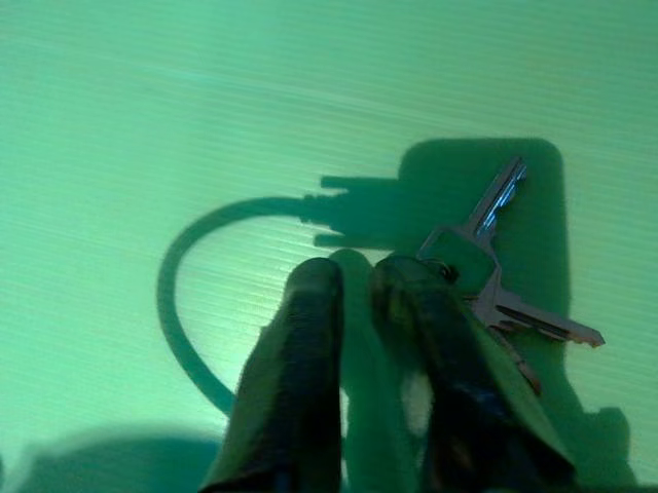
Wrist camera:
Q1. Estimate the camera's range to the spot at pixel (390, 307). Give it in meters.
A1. around 0.100 meters

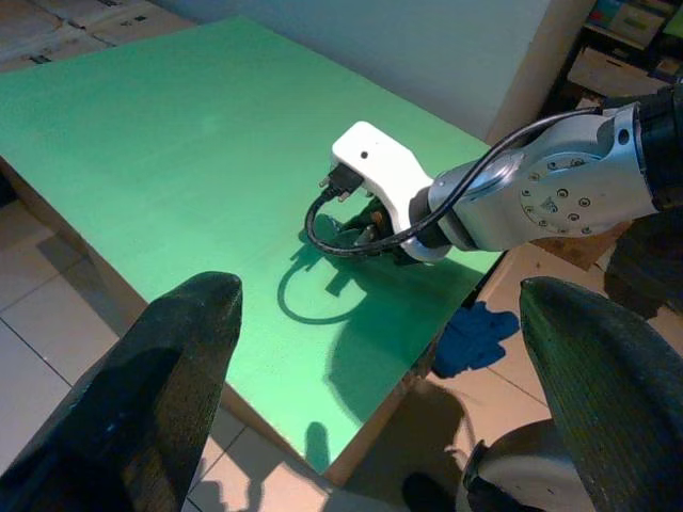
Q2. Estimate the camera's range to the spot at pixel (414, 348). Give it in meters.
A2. around 0.354 meters

